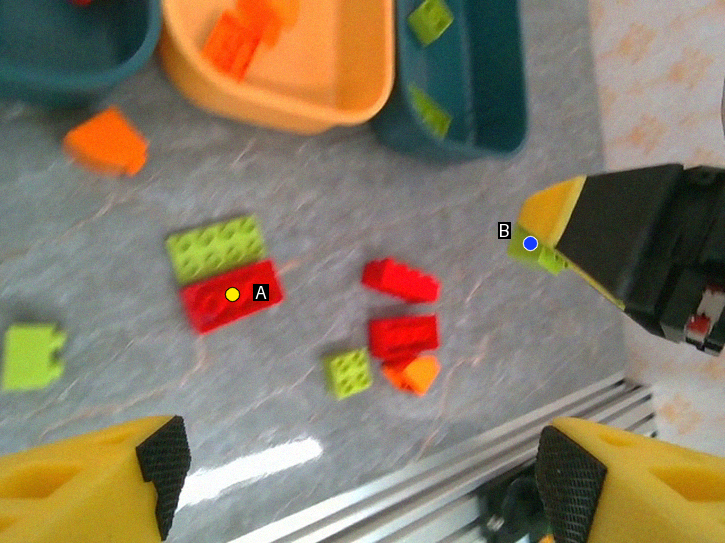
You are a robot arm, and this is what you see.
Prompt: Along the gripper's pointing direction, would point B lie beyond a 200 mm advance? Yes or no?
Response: No.

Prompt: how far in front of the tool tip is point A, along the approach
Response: About 195 mm.

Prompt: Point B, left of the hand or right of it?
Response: Right.

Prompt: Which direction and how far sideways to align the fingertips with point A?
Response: 88 mm left.

